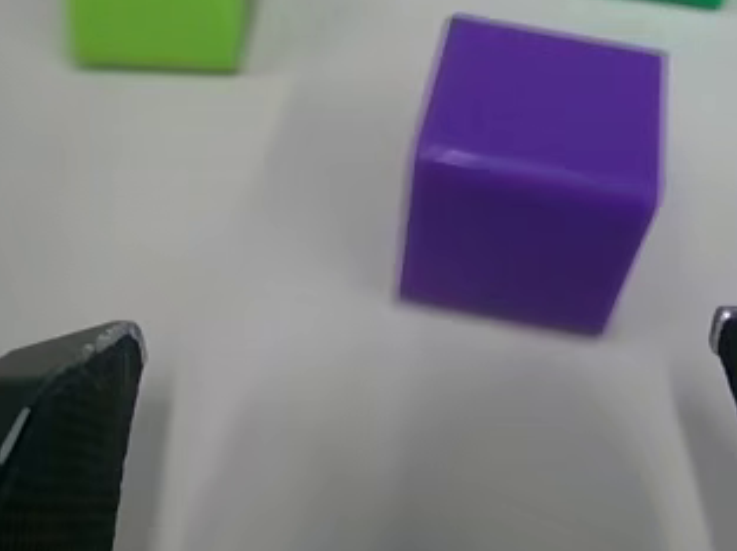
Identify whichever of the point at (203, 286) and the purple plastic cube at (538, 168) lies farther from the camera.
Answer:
the point at (203, 286)
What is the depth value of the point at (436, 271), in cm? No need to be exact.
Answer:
12 cm
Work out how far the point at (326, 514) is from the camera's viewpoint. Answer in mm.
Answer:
109 mm
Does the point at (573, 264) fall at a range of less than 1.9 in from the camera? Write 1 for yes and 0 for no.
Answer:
0
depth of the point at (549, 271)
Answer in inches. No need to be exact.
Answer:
5 in
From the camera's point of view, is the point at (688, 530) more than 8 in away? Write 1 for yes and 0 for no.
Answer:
0
